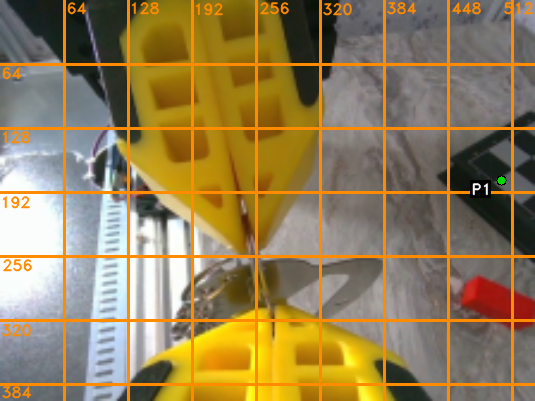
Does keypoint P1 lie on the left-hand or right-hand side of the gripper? Right
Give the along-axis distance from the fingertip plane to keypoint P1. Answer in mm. Around 321 millimeters
